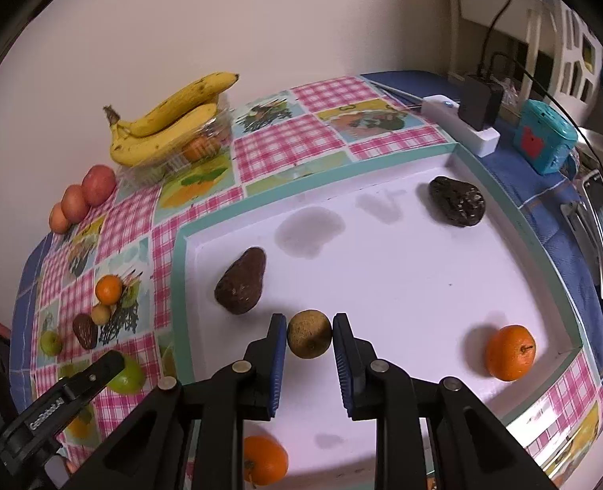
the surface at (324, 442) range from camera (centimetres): 12
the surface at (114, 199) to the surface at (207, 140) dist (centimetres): 22
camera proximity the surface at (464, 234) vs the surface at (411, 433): surface at (411, 433)
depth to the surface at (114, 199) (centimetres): 33
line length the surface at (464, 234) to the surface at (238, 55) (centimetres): 42
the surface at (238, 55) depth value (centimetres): 31
